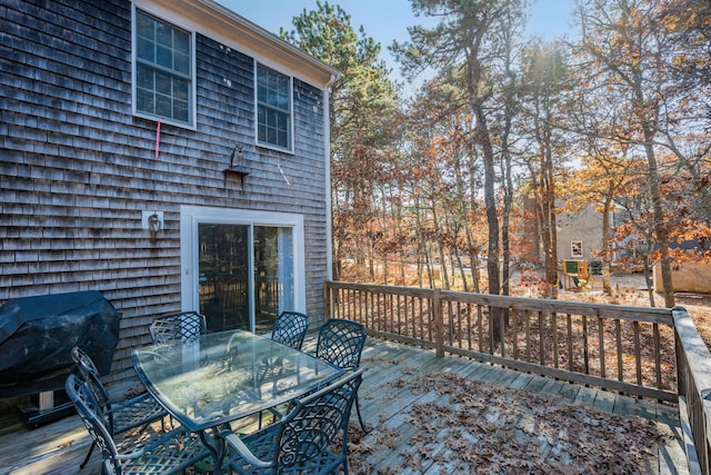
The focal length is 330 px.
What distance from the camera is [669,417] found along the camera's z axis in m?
2.83

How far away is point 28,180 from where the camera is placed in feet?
10.7

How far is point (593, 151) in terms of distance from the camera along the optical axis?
25.7 feet

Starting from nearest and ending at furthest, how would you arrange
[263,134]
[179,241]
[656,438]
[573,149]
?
[656,438], [179,241], [263,134], [573,149]

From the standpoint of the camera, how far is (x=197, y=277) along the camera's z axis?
4.41 m

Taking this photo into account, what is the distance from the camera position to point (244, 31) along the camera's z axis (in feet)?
16.0

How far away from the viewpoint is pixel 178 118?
4.38m

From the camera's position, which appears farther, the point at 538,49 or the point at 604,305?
the point at 538,49

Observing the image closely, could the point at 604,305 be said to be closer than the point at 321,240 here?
Yes

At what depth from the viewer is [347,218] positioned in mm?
11102

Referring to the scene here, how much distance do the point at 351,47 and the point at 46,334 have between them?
1043 centimetres

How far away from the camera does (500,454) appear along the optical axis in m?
2.43

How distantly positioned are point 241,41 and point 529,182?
954 centimetres

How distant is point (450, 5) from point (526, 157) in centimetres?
418

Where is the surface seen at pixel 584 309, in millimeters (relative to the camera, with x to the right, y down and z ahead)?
(2348, 739, 3373)

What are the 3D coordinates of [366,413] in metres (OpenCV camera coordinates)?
(0.10, 1.63, 3.06)

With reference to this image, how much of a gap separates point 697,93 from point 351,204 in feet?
26.9

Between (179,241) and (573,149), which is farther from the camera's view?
(573,149)

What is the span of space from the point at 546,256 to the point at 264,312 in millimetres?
8254

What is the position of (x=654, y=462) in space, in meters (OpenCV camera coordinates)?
(2.08, 1.56, 2.29)

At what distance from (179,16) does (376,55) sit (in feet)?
26.8

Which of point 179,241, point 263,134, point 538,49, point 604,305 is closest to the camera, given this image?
point 604,305

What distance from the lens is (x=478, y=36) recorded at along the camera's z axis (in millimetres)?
7004
